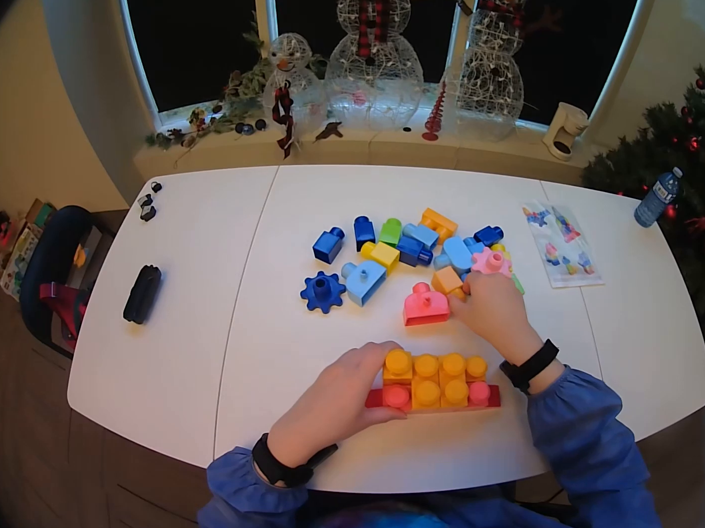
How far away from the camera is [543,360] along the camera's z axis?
0.287 m

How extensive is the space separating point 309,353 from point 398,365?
0.161 m

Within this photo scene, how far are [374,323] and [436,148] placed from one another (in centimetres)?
102.8

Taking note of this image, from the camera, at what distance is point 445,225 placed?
49.1 centimetres

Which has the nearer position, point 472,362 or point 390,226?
point 472,362

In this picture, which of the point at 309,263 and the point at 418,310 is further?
the point at 309,263

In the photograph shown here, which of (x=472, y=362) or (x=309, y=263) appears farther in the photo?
(x=309, y=263)

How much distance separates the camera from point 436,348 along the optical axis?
41.7cm

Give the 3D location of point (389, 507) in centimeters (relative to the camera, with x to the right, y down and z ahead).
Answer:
(3.9, 37.1, 36.0)

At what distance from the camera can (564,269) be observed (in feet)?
1.520

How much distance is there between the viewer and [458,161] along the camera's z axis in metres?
1.268

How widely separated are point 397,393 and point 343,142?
1.155m

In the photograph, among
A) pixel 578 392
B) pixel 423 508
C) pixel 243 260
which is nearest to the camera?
pixel 578 392

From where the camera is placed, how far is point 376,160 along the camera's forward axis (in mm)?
1313

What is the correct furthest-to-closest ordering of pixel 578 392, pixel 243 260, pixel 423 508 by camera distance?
pixel 243 260 → pixel 423 508 → pixel 578 392

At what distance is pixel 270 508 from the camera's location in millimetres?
235

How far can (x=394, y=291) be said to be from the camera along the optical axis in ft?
1.506

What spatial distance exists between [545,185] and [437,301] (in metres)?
0.427

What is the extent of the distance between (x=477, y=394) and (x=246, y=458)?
0.896 feet

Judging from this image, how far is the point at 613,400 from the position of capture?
0.747ft

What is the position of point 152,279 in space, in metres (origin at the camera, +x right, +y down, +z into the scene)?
(-0.364, 0.027, 0.470)

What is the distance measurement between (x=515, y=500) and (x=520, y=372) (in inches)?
17.79

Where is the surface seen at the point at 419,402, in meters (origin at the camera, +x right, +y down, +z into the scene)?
(0.069, 0.152, 0.307)
